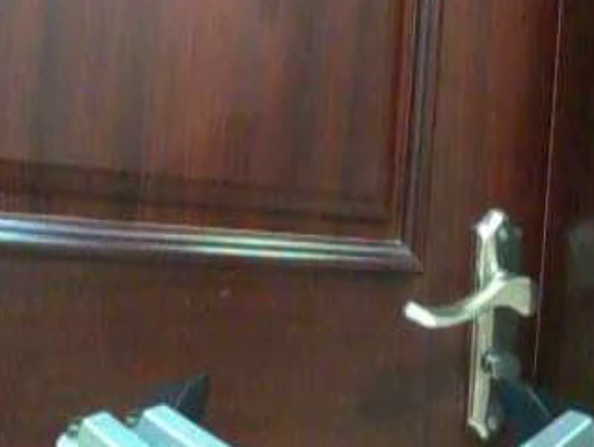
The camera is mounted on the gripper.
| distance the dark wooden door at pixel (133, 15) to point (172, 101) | 53 millimeters |
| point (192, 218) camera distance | 454 millimeters |
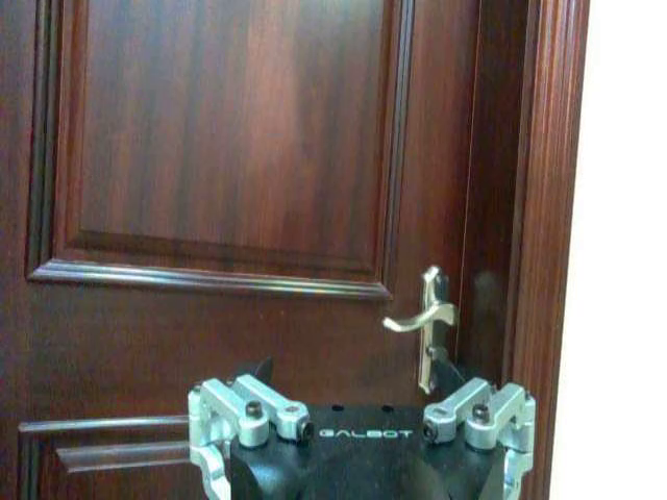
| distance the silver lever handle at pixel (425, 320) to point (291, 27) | 346 millimeters |
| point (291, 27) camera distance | 447 millimeters |
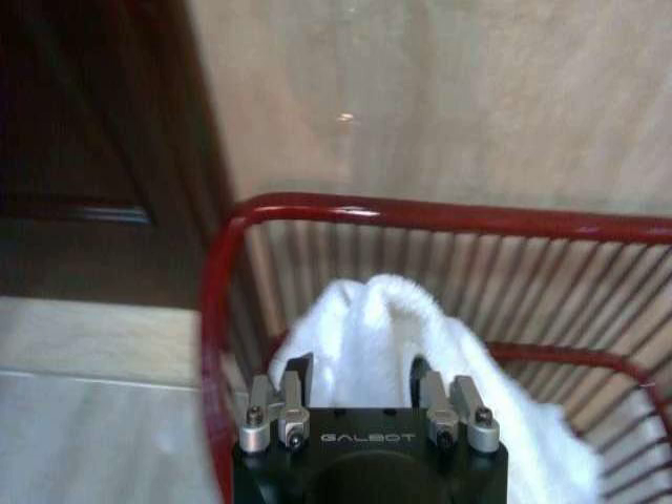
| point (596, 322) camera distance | 324 millimeters |
